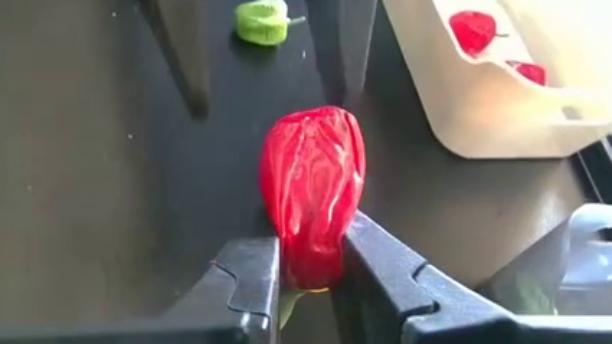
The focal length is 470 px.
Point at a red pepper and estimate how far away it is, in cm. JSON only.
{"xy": [311, 169], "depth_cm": 9.8}
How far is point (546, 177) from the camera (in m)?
0.325
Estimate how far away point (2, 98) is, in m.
0.260
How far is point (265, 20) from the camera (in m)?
0.311
